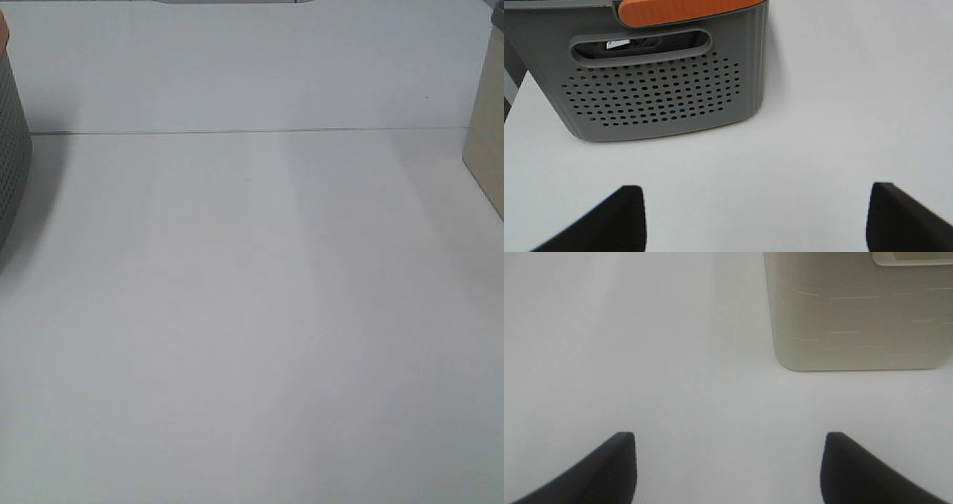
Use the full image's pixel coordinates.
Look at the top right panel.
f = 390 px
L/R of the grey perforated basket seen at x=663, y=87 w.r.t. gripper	Left.
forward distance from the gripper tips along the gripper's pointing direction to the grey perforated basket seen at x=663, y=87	269 mm.
